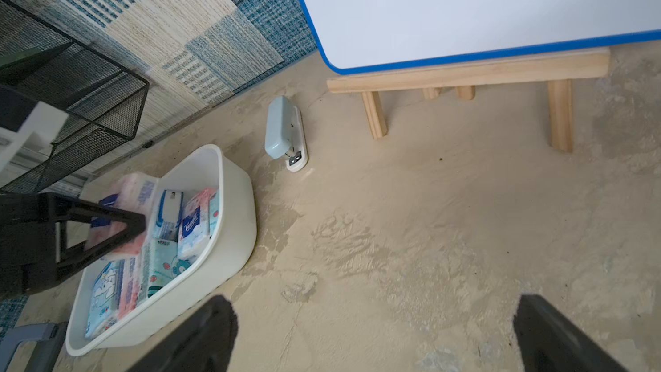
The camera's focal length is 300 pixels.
The white storage box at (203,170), left or right of the fingertips, and how much, in mm? Roughly is fine.
left 239
Does the TCP fall short of the white storage box after 600 mm along its heading? Reply YES or NO.
NO
